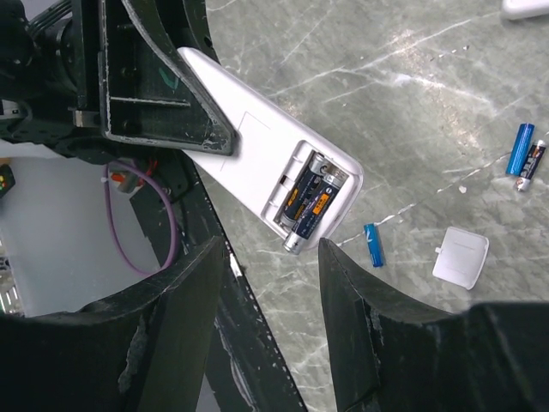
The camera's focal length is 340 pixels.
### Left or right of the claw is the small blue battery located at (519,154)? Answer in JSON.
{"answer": "right"}

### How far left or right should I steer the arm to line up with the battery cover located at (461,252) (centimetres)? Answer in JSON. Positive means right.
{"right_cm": 17}

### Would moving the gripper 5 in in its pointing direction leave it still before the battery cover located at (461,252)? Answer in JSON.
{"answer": false}

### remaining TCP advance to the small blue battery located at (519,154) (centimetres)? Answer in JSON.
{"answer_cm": 13}

